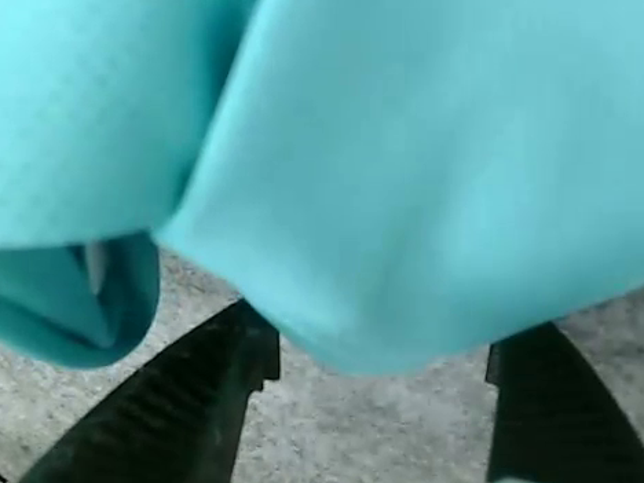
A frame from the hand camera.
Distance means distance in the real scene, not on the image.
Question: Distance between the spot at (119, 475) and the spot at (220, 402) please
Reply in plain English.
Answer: It's about 0.020 meters.

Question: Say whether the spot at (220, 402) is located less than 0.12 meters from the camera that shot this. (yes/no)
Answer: yes

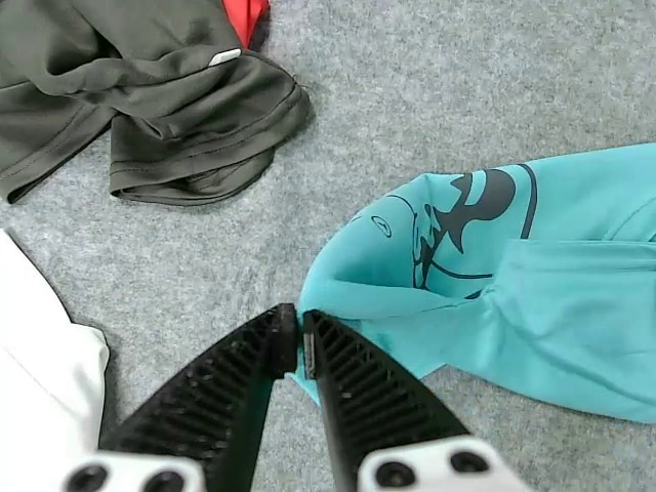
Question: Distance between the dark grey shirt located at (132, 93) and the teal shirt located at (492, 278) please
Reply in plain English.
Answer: It's about 0.223 meters.

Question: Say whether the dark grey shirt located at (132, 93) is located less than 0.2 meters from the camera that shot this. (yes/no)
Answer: no

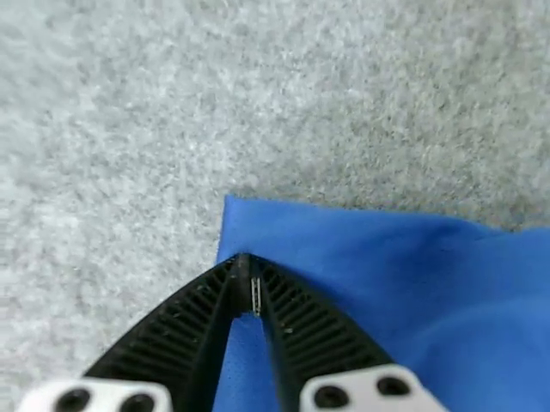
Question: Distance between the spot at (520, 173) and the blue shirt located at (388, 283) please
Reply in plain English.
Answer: It's about 0.055 meters.

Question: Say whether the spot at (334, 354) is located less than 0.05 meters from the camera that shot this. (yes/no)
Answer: no

